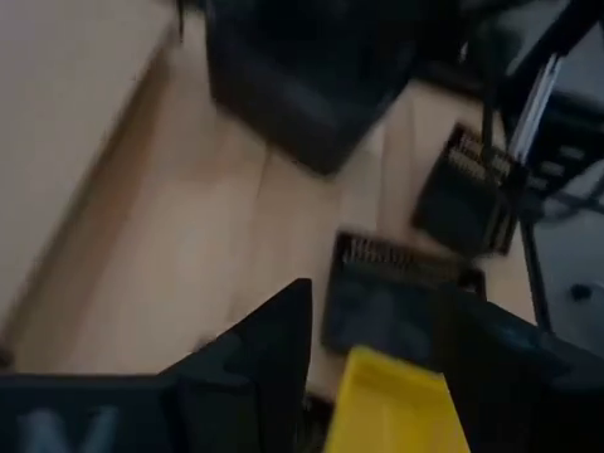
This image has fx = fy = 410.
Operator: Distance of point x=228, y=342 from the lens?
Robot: Around 7.1 cm.
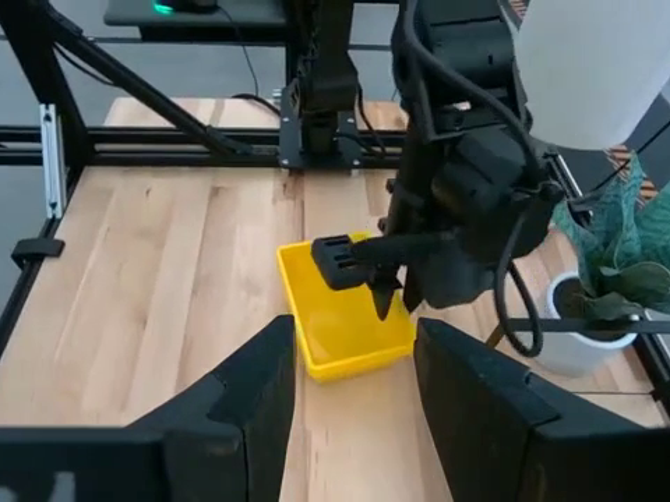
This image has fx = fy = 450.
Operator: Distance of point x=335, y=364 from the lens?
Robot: Around 45.0 cm.
